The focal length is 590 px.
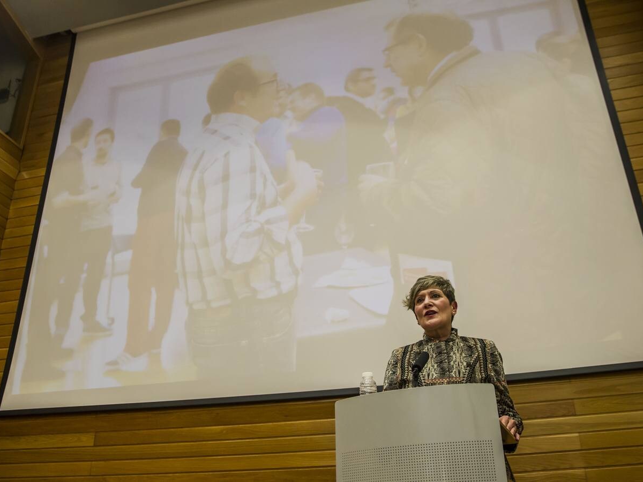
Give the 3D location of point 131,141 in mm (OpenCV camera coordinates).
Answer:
(-1294, -677, 4010)

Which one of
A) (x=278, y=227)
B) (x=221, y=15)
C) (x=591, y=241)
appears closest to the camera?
(x=591, y=241)

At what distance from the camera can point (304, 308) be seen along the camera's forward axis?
125 inches

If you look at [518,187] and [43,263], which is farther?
[43,263]

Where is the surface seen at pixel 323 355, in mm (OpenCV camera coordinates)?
(10, 589, 3027)

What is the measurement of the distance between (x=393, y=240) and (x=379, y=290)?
30cm

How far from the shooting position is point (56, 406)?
332cm

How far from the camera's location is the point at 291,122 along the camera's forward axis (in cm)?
371

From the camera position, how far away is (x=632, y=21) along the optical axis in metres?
3.44

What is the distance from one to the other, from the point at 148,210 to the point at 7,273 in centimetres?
106

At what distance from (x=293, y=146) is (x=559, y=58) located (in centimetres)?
163

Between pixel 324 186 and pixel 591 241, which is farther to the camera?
pixel 324 186

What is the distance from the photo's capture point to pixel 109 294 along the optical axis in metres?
3.53

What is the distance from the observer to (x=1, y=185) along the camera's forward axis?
408 cm

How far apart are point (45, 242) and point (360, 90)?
7.44ft

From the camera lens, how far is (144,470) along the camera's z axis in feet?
10.0

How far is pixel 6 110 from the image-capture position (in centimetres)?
420

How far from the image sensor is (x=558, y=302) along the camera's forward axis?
2.82 m

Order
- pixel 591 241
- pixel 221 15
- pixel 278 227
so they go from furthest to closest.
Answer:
1. pixel 221 15
2. pixel 278 227
3. pixel 591 241

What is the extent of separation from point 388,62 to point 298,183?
0.99 metres

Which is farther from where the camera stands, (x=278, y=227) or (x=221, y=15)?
(x=221, y=15)

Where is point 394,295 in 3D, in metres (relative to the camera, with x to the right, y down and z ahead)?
(0.38, 0.28, 3.04)

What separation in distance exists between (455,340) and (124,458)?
2012mm
